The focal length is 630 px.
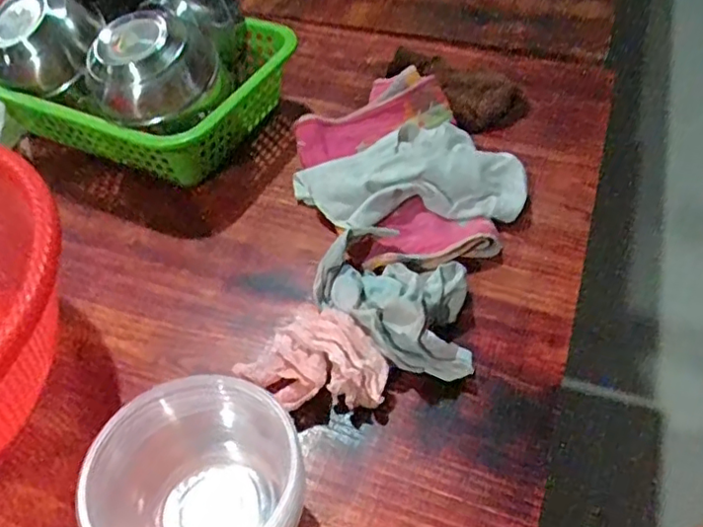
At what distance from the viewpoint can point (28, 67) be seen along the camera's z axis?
2.060 ft

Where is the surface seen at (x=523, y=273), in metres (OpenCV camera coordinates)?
(0.148, 0.009, 0.532)

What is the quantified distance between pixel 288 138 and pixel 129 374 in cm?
29.2

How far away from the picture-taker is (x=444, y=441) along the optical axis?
43.8 centimetres

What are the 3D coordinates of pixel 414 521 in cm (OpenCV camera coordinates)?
(4.0, 16.5, 39.9)

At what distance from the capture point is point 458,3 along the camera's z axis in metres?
0.958

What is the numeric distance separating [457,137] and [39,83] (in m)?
0.415

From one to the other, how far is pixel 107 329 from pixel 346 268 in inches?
7.95

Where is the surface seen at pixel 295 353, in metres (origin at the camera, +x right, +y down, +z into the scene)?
(-0.041, 0.067, 0.467)

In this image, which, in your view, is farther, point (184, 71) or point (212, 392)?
point (184, 71)

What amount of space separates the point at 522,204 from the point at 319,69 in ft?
1.079

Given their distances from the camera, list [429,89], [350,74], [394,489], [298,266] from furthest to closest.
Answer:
[350,74], [429,89], [298,266], [394,489]

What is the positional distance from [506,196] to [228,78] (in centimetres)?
29.1

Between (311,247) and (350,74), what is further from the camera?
(350,74)

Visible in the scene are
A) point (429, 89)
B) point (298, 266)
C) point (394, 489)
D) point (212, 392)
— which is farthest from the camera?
point (429, 89)

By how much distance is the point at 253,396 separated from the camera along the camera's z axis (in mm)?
368

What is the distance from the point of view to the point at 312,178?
23.53 inches

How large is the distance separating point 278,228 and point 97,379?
198mm

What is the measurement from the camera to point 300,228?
1.903 feet

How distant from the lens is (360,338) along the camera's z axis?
0.456 meters

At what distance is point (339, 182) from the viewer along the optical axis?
0.584 metres

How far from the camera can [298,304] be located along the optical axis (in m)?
0.521

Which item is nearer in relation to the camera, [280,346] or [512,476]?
[512,476]
